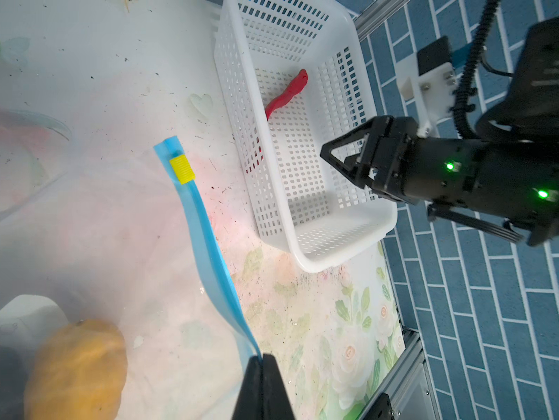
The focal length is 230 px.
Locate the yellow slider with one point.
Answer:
(181, 168)

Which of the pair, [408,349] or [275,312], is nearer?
[275,312]

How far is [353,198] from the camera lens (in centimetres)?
44.3

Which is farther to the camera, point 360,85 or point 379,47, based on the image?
point 379,47

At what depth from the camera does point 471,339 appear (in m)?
0.56

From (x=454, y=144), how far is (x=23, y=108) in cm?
38.7

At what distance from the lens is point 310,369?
375mm

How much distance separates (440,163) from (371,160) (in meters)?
0.05

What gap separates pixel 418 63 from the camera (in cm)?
24.6

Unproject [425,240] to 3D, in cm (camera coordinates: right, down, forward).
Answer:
(34.9, 7.2, 59.6)

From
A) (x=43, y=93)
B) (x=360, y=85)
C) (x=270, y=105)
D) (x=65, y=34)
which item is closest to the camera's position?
(x=43, y=93)

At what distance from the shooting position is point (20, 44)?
214 millimetres

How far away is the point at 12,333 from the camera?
17.0 centimetres

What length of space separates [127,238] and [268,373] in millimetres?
236

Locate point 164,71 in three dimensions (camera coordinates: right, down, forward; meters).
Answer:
(-0.150, -0.164, 0.304)

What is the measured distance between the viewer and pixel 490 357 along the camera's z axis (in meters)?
0.54

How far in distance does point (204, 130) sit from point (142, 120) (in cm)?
7.8

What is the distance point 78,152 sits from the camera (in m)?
0.23
